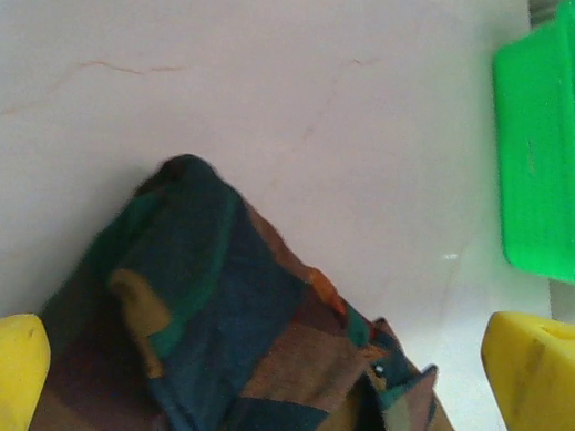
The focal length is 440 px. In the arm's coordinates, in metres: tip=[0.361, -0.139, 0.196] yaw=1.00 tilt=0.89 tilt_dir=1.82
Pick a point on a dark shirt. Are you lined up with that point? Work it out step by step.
Dark shirt: pixel (222, 318)
Spot straight below the gripper: (48, 283)
Gap right in the image ≈ 0.079 m
Gap up in the image ≈ -0.021 m
Image right, in the arm's axes = (cos(yaw), sin(yaw)) = (cos(1.00), sin(1.00)) = (0.540, 0.841)
Image up, in the arm's axes = (-sin(yaw), cos(yaw)) = (-0.841, 0.540)
Move = gap right × image right + gap up × image up = 0.079 × (0.540, 0.841) + (-0.021) × (-0.841, 0.540) = (0.060, 0.055) m
Goal = tip + move = (0.361, -0.139) + (0.060, 0.055) = (0.421, -0.084) m
Distance to move = √(0.060² + 0.055²) = 0.081 m
Lined up (within 0.02 m)? 0.081 ≥ 0.02, so no
